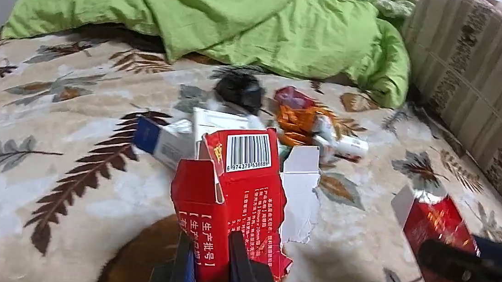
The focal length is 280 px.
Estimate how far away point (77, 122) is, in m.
0.305
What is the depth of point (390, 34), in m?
0.634
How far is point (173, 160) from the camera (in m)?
0.272
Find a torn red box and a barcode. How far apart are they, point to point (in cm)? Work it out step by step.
Torn red box: at (237, 195), depth ~ 11.9 cm
Barcode: at (247, 152), depth ~ 12.6 cm
Offset across the image ~ 1.9 cm
Depth offset = 12.6 - 11.9 = 0.7 cm
Straight-line distance = sqrt(offset across the image**2 + depth offset**2) = sqrt(1.9**2 + 0.7**2) = 2.0 cm
